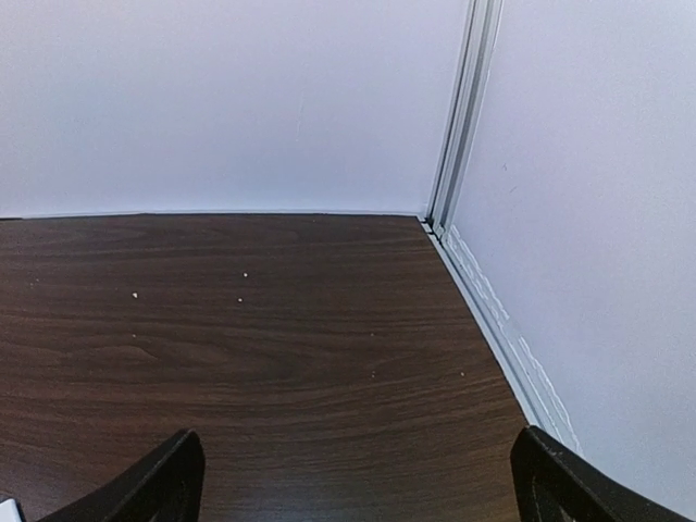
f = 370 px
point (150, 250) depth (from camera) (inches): 15
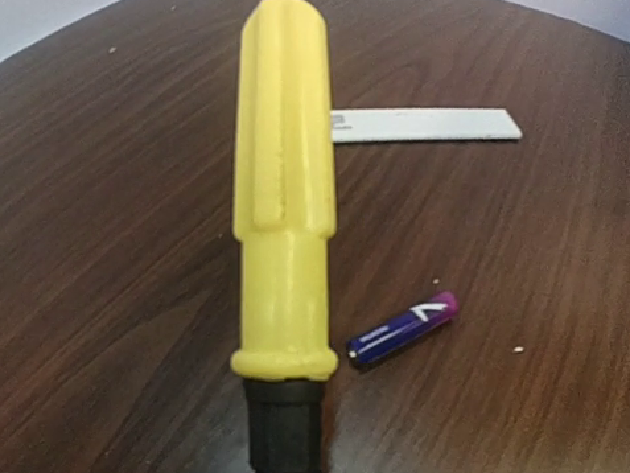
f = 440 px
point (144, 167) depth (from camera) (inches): 9
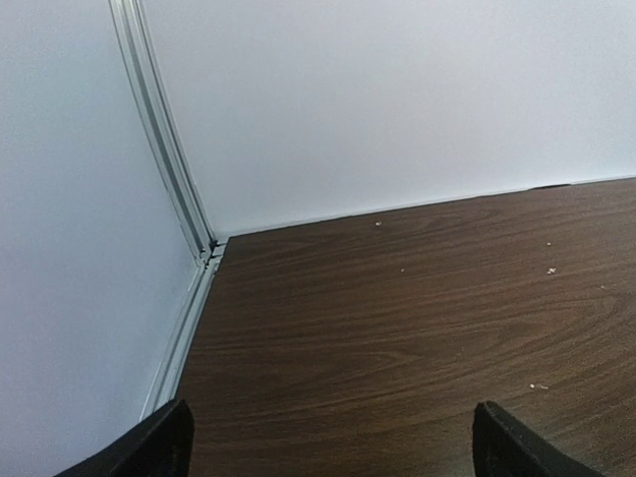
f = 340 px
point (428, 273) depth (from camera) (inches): 13
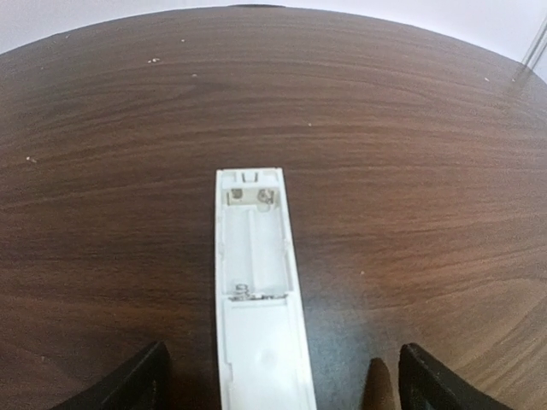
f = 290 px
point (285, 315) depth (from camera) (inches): 4
